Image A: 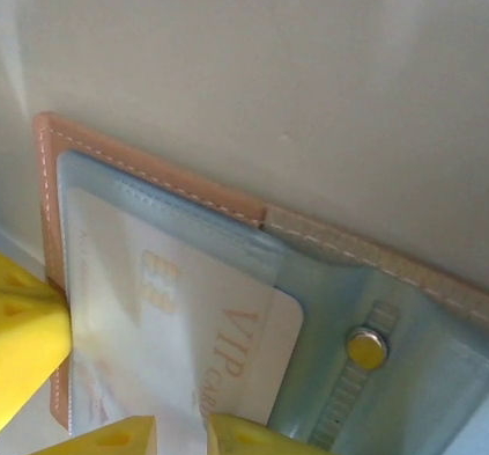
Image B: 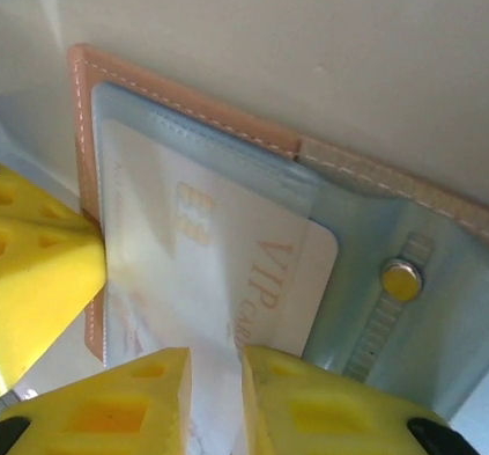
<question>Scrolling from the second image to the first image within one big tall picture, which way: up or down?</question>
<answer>up</answer>
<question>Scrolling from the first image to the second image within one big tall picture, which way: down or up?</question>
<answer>down</answer>
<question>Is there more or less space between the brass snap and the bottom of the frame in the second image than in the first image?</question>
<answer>more</answer>
